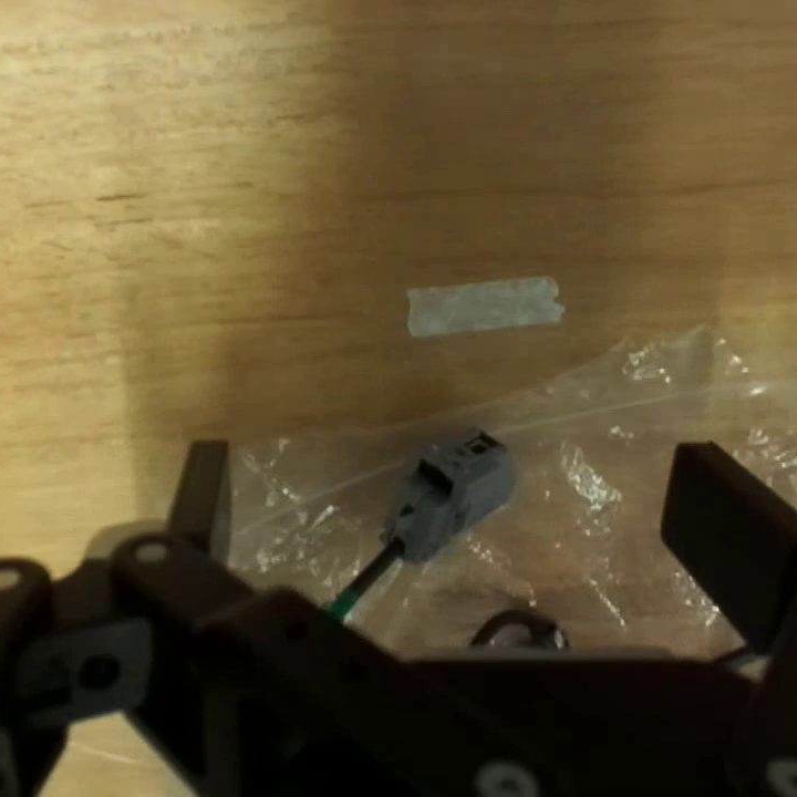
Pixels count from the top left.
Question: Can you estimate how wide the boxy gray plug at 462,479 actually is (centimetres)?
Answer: Somewhere near 2.2 cm.

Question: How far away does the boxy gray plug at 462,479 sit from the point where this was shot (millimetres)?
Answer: The boxy gray plug at 462,479 sits about 208 mm away.

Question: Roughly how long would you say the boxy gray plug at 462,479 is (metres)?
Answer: I'd put the boxy gray plug at 462,479 at 0.041 m.

